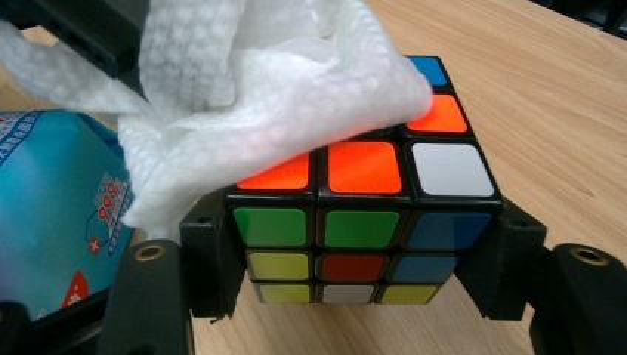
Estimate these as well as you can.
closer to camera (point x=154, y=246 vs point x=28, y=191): point x=154, y=246
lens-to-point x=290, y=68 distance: 3.0 in
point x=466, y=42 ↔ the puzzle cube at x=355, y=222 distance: 11.3 in
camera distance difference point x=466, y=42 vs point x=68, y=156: 6.2 in
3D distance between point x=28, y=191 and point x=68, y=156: 0.9 in
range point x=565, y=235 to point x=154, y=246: 7.8 in
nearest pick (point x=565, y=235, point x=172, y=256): point x=172, y=256
